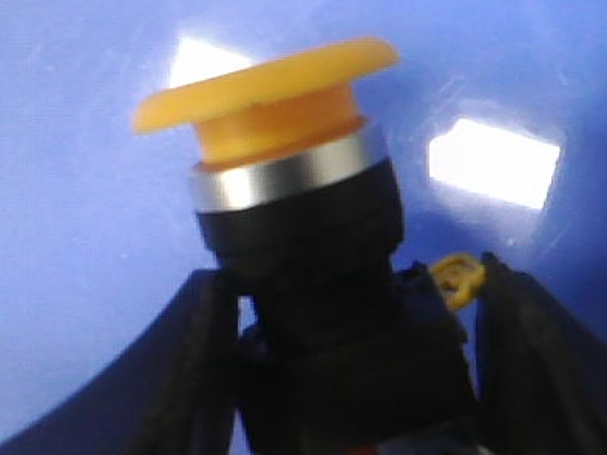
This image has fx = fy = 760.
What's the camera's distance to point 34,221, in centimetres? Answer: 16.6 cm.
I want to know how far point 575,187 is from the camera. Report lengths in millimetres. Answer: 153 mm.
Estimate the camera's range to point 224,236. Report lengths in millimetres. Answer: 111 mm.
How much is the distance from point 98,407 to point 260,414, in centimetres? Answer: 3.6 cm.
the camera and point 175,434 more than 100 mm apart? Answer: Nope.
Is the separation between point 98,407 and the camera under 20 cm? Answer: Yep.
